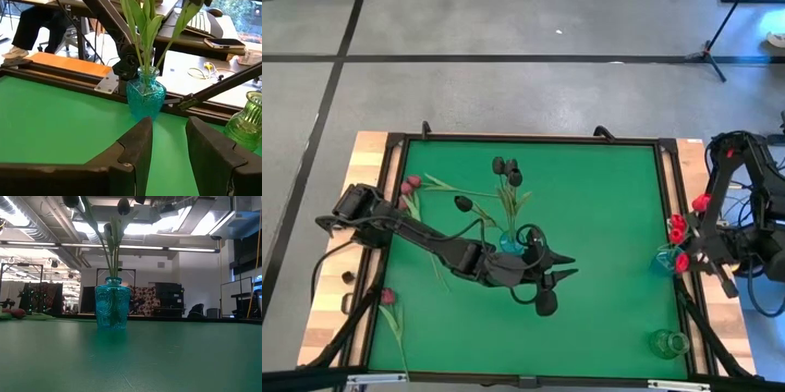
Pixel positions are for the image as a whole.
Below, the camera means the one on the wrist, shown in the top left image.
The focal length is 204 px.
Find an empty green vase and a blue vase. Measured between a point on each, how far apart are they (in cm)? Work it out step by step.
Empty green vase: pixel (249, 118), depth ~ 39.0 cm
Blue vase: pixel (146, 96), depth ~ 43.3 cm
Difference across the image ~ 20.4 cm
Depth difference = 43.3 - 39.0 = 4.3 cm
Distance = sqrt(difference across the image**2 + depth difference**2) = sqrt(20.4**2 + 4.3**2) = 20.8 cm
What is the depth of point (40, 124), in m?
0.44
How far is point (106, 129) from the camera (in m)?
0.45
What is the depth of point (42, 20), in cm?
221.2
